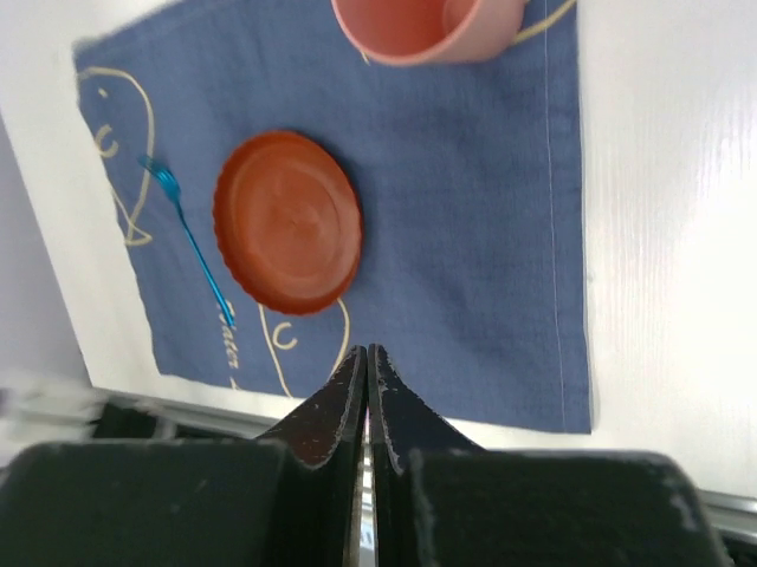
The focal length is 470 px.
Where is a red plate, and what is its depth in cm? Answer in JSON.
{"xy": [288, 219], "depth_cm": 45.4}
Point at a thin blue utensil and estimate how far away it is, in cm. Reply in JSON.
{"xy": [154, 165], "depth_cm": 52.3}
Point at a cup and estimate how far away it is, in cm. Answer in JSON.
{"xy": [398, 32], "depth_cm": 26.4}
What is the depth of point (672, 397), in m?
0.341
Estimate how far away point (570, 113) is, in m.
0.315
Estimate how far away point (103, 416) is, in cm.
62.8
